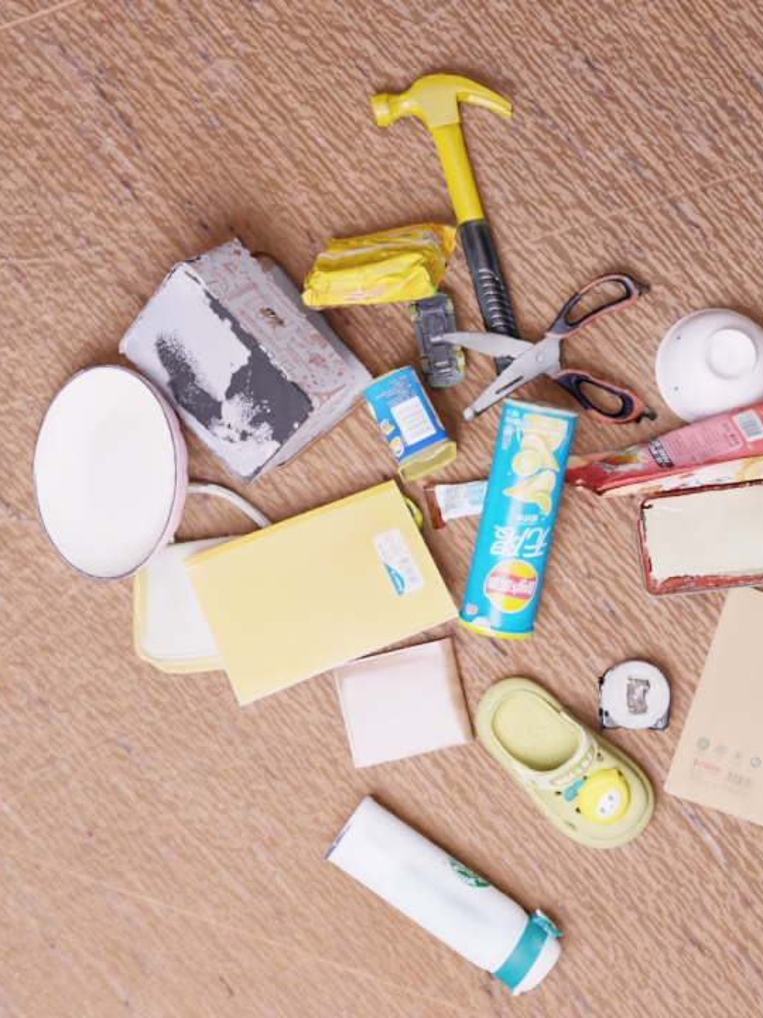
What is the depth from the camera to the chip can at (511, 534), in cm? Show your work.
Edge pixels: (540, 404), (493, 637)
Real span across the view ≈ 21.4 cm
Apparent span = sqrt((540 - 493)^2 + (637 - 404)^2) = 238 px
Focal length ≈ 1300 px
Distance from the camera = focal length * real span / apparent span = 1300 * 21.4 / 238 = 116.9 cm
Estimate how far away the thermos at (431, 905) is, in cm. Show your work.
Edge pixels: (347, 821), (551, 970)
Real span across the view ≈ 22.8 cm
Apparent span = sqrt((551 - 347)^2 + (970 - 821)^2) = 253 px
Distance from the camera = focal length * real span / apparent span = 1300 * 22.8 / 253 = 117.2 cm
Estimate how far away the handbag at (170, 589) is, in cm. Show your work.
Edge pixels: (223, 486), (162, 671)
Real span across the view ≈ 17.9 cm
Apparent span = sqrt((223 - 162)^2 + (671 - 486)^2) = 195 px
Distance from the camera = focal length * real span / apparent span = 1300 * 17.9 / 195 = 119.3 cm
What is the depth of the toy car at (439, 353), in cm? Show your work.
Edge pixels: (428, 297), (448, 387)
Real span across the view ≈ 8.7 cm
Apparent span = sqrt((448 - 428)^2 + (387 - 297)^2) = 92 px
Distance from the camera = focal length * real span / apparent span = 1300 * 8.7 / 92 = 122.9 cm
